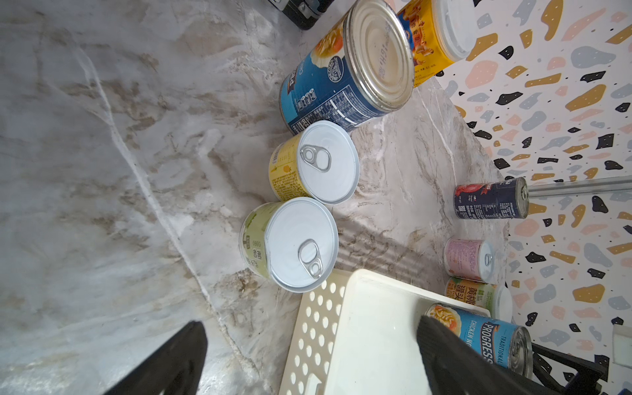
left or right of the gripper, the pink can at [468, 255]? Tell me briefly.
Answer:
Right.
How far forward, along the gripper's axis, is the pink can at [468, 255] from the tips of the jaws? Roughly is fine. Tell me briefly.
Answer:
268 millimeters along the approach axis.
